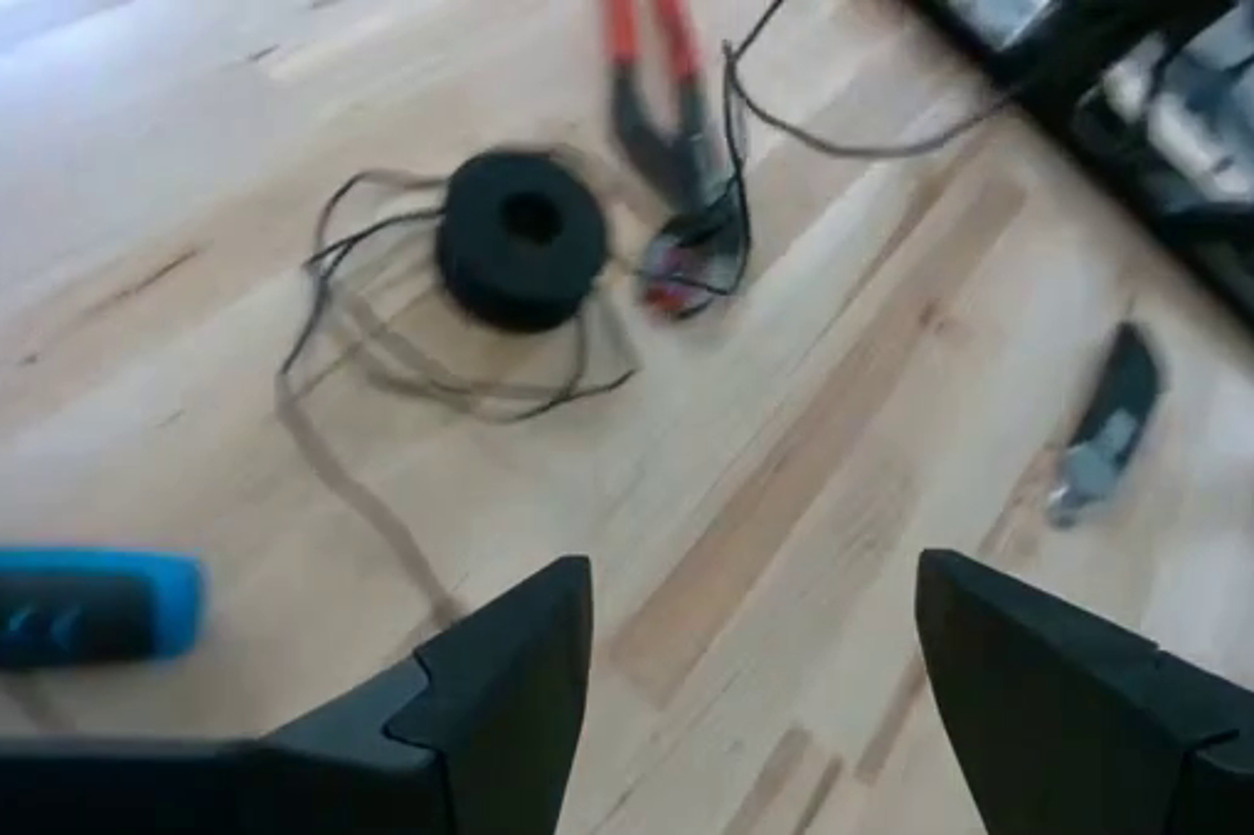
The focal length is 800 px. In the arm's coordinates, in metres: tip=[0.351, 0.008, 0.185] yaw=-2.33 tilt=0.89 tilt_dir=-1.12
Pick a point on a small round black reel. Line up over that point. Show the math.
Small round black reel: pixel (523, 235)
Where the gripper would land: (477, 744)
Offset right in the picture ≈ -0.008 m, ignoring height (the point only appears right of the landing spot because of the viewpoint)
Offset up in the picture ≈ 0.192 m
Picture right, in the arm's axes = (cos(yaw), sin(yaw)) = (cos(-2.33), sin(-2.33)) = (-0.688, -0.725)
Picture up, in the arm's axes = (-sin(yaw), cos(yaw)) = (0.725, -0.688)
Move = offset right × picture right + offset up × picture up = -0.008 × (-0.688, -0.725) + 0.192 × (0.725, -0.688) = (0.145, -0.126) m
Target = tip + move = (0.351, 0.008) + (0.145, -0.126) = (0.496, -0.118) m
Distance to move = √(0.145² + (-0.126)²) = 0.192 m
Already lined up (within 0.02 m)? 0.192 ≥ 0.02, so no
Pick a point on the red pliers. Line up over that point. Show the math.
Red pliers: pixel (673, 163)
Where the gripper would land: (477, 744)
Offset right in the picture ≈ 0.063 m
Offset up in the picture ≈ 0.275 m
Picture right, in the arm's axes = (cos(yaw), sin(yaw)) = (cos(-2.33), sin(-2.33)) = (-0.688, -0.725)
Picture up, in the arm's axes = (-sin(yaw), cos(yaw)) = (0.725, -0.688)
Move = offset right × picture right + offset up × picture up = 0.063 × (-0.688, -0.725) + 0.275 × (0.725, -0.688) = (0.156, -0.235) m
Target = tip + move = (0.351, 0.008) + (0.156, -0.235) = (0.507, -0.227) m
Distance to move = √(0.156² + (-0.235)²) = 0.282 m
Already lined up (within 0.02 m)? 0.282 ≥ 0.02, so no
